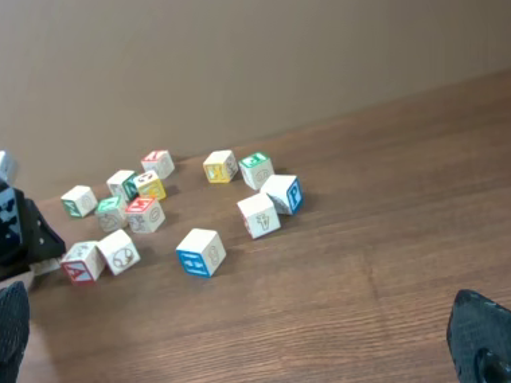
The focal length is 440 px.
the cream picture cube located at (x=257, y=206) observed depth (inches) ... 16.7
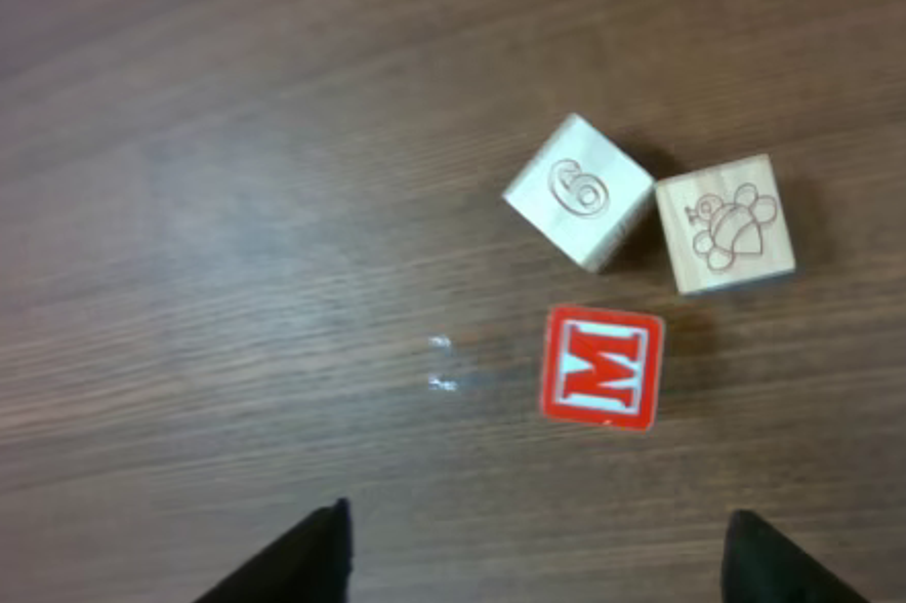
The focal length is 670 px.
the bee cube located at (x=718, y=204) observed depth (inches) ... 6.7
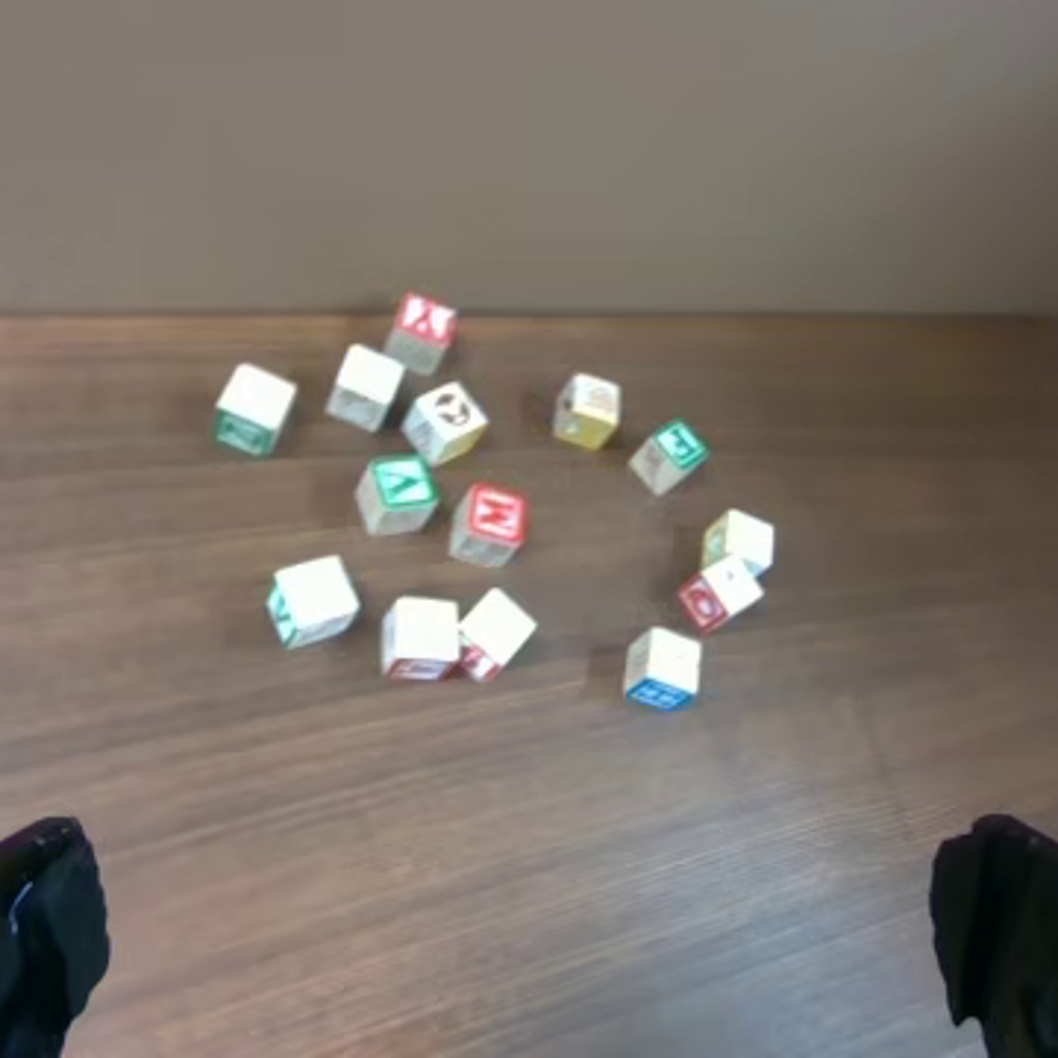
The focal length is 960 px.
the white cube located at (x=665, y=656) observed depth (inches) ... 19.6
